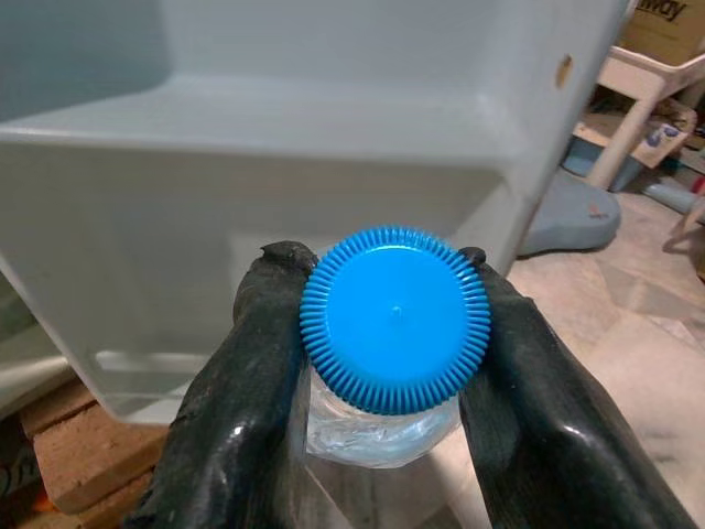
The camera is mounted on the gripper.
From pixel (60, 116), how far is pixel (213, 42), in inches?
3.8 in
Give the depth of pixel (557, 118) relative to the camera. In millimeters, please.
216 mm
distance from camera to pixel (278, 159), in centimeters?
25.4 cm
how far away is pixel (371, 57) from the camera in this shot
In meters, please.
0.274 m
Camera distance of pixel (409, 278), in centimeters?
7.4 cm
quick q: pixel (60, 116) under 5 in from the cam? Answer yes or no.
no
